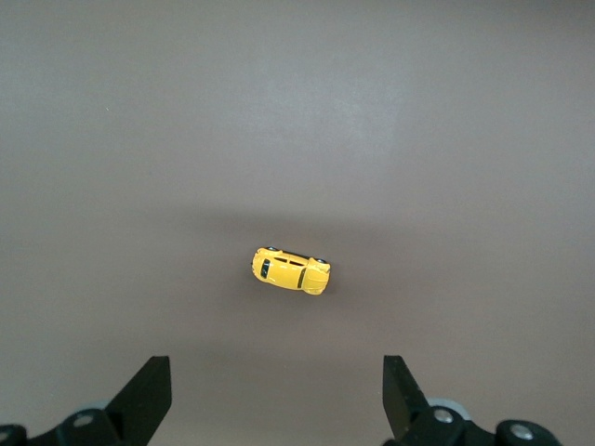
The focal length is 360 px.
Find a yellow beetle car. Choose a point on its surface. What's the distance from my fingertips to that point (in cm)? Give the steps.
Where the fingertips would meet: at (277, 363), depth ≈ 16.4 cm
Yellow beetle car: at (288, 269), depth ≈ 47.4 cm
Ahead = object depth − fingertip depth = 47.4 − 16.4 = 31.0 cm
Right of the fingertips ≈ -0.5 cm
Down from the fingertips ≈ -0.6 cm
Distance = √(ahead² + right² + down²) = √(31.0² + (-0.5)² + (-0.6)²) = 31.0 cm
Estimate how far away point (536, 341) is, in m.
0.517
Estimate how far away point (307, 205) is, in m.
0.494
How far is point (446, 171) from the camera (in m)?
0.480
